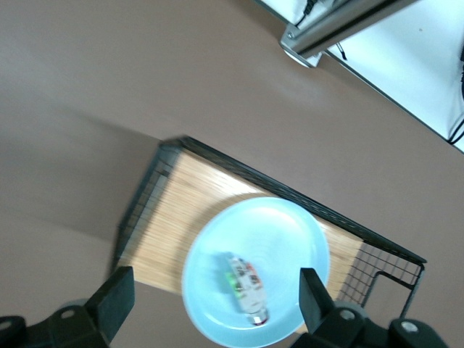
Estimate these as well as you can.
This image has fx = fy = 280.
forward distance from fingertips along the gripper's pointing direction to the plate seen at (270, 231) (mm) = 178
the plate seen at (270, 231) horizontal side vs hand = right
